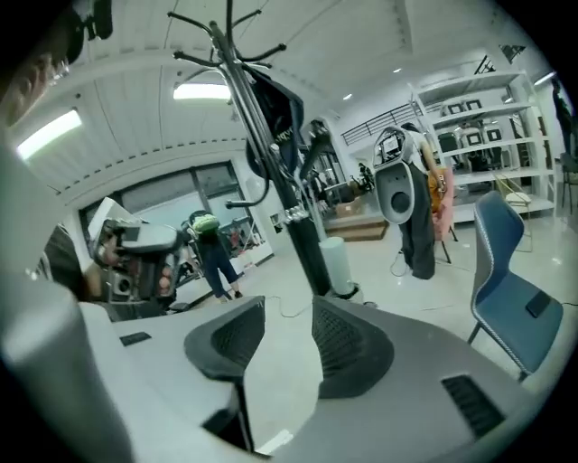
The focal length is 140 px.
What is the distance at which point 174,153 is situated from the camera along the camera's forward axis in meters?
1.986

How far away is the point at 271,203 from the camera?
9.687ft

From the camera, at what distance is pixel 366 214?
2.744 meters

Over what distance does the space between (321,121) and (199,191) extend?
260.94 inches

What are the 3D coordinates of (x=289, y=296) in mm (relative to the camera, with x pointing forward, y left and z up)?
(1697, -9, -872)

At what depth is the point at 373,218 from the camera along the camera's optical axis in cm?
238.7

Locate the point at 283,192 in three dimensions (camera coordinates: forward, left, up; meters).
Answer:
(0.242, 0.010, 0.069)

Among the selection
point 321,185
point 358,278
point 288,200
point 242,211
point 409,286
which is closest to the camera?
point 288,200

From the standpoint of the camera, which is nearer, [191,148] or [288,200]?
[288,200]

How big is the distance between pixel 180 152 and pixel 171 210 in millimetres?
1187

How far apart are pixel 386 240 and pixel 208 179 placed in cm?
378.2

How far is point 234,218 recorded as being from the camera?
3.162 meters

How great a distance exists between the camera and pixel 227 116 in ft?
6.188

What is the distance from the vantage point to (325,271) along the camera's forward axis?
27.0 centimetres

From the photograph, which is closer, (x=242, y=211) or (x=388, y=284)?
(x=388, y=284)

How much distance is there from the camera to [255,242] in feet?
10.712

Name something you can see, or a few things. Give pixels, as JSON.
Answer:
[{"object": "pale floor", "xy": [425, 297]}]

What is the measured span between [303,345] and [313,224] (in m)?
1.188
